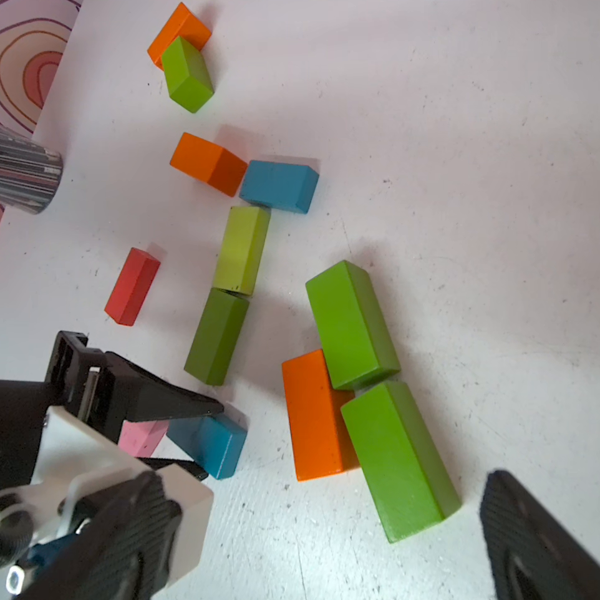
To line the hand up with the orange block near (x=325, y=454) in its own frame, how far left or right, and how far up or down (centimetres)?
Left by 0.3 centimetres, down by 9.5 centimetres
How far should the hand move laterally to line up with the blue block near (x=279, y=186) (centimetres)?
Left by 3.7 centimetres
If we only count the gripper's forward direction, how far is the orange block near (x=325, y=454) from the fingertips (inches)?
Roughly 3.5 inches
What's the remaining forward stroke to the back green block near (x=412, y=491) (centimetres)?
Roughly 6.3 centimetres
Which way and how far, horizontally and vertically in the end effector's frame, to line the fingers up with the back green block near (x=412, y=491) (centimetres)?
Right by 3.7 centimetres, down by 8.6 centimetres
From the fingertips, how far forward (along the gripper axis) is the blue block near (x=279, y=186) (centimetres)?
Roughly 22.8 centimetres
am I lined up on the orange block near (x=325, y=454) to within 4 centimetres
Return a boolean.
False
